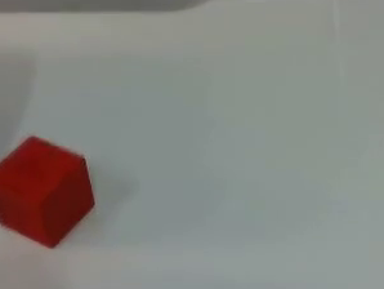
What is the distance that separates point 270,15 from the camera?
2.490 feet

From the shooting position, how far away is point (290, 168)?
60.2cm

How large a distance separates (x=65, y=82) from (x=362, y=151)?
26.7cm

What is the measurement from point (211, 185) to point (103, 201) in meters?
0.082

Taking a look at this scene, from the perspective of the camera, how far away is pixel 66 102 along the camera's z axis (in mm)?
680

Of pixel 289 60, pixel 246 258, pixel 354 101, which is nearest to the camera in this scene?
pixel 246 258

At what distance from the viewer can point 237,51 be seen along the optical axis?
28.36 inches

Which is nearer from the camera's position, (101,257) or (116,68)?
(101,257)

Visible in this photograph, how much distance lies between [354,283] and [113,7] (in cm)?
41.8

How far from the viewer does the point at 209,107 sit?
0.663 metres

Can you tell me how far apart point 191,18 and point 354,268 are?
1.092ft

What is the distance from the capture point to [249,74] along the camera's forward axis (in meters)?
0.694

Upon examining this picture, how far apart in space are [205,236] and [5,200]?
0.140 metres

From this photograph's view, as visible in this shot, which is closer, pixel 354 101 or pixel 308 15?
pixel 354 101

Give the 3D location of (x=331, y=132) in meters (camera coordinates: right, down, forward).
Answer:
(0.113, -0.010, 0.630)

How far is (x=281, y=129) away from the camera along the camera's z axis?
0.637 meters

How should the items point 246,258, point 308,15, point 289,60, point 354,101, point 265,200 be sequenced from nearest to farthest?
point 246,258 < point 265,200 < point 354,101 < point 289,60 < point 308,15

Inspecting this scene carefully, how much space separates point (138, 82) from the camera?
2.284 feet

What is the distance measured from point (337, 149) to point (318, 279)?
0.132 metres

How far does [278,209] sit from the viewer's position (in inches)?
22.50

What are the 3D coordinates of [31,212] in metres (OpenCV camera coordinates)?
(-0.108, 0.046, 0.539)

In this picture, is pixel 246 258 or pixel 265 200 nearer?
pixel 246 258

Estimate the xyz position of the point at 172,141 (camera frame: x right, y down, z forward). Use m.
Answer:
(-0.015, -0.003, 0.635)
